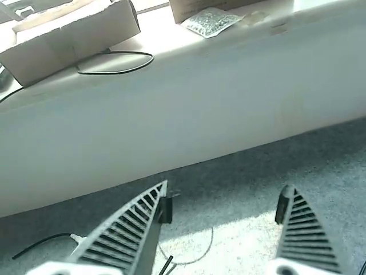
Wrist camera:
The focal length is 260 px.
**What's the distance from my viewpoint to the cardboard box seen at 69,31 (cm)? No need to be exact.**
Around 33 centimeters.

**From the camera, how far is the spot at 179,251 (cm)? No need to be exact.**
Around 41 centimeters.

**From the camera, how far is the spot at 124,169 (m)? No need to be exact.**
Around 0.50 meters.

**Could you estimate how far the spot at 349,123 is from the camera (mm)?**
Around 507 millimeters.

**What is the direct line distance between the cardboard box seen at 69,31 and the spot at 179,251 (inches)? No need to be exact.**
Around 14 inches.

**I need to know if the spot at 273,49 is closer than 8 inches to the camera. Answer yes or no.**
No.

